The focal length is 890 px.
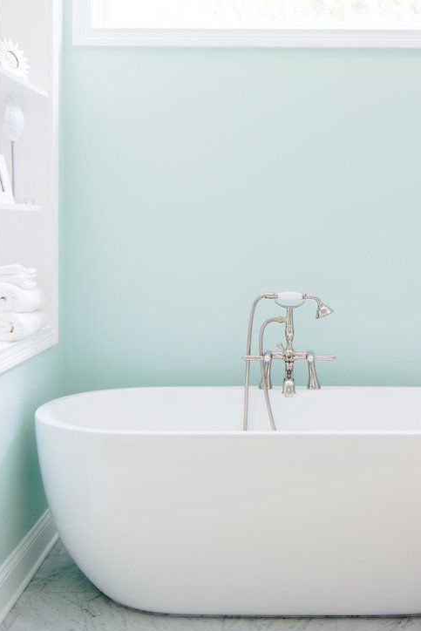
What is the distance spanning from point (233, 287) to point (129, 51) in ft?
3.20

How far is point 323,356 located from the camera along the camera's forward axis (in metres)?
3.27

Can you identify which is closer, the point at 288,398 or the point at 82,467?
the point at 82,467

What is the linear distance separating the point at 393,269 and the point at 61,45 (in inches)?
59.6

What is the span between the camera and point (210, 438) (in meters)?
2.48

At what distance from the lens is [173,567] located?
259 cm

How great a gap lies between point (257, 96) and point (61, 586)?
71.5 inches

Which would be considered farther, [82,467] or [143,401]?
[143,401]

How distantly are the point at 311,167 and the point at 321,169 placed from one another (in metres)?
0.04

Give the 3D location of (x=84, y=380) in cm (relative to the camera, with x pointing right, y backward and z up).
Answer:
(-47, -347, -24)

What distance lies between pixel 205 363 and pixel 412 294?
32.7 inches

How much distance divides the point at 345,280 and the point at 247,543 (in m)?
1.17

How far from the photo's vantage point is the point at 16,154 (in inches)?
126

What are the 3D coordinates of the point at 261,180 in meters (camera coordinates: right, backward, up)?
(0.19, -3.31, 0.51)

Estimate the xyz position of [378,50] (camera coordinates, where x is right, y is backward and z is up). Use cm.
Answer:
(63, -321, 100)

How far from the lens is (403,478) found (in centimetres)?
246

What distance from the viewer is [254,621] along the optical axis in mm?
2635

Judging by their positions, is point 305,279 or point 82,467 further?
point 305,279

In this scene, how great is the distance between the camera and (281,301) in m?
3.14

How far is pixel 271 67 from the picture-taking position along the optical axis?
3258 millimetres

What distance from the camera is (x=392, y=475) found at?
2.46 metres
